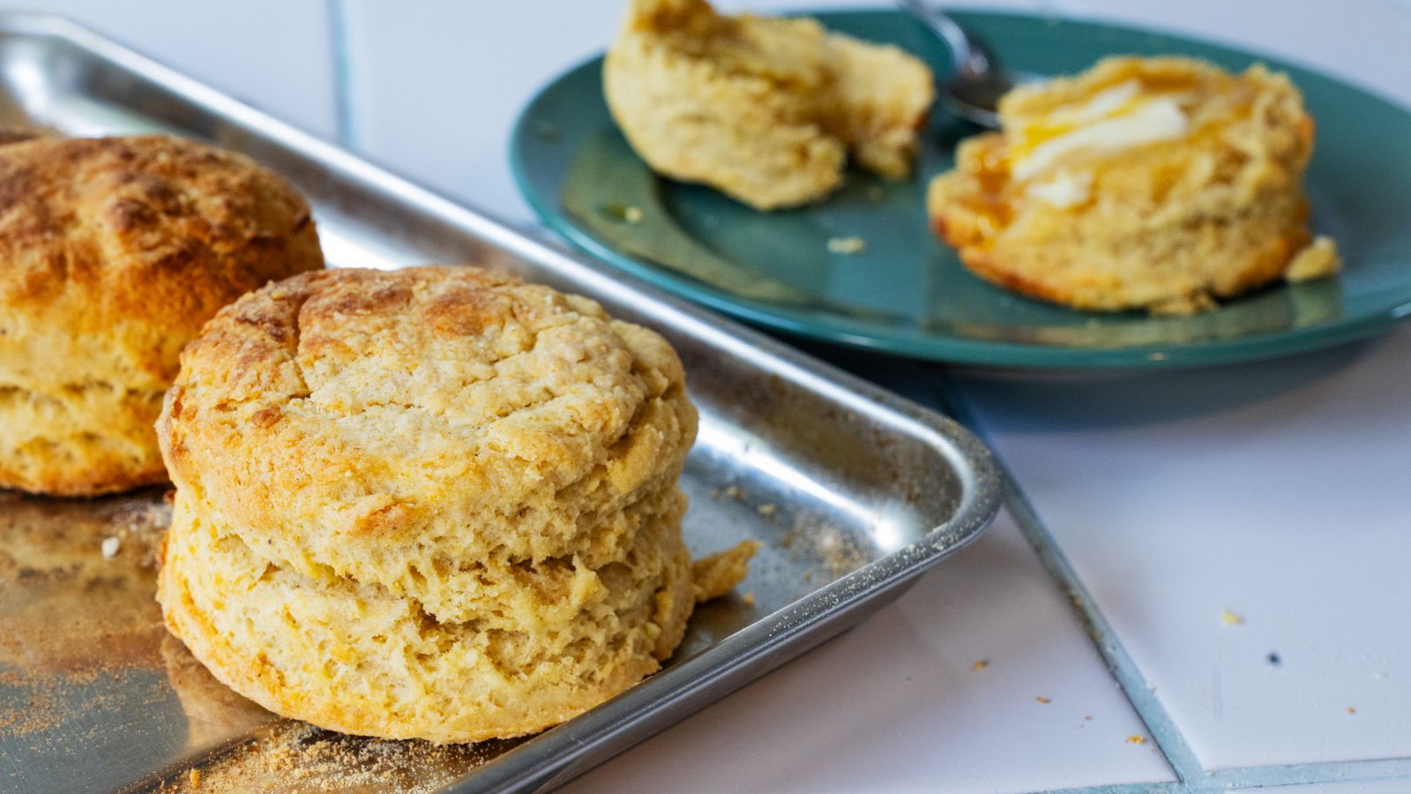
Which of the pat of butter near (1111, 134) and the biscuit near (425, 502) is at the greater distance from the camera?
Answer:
The pat of butter
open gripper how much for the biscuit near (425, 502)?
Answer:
About 65 millimetres
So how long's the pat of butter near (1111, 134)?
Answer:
About 35 millimetres
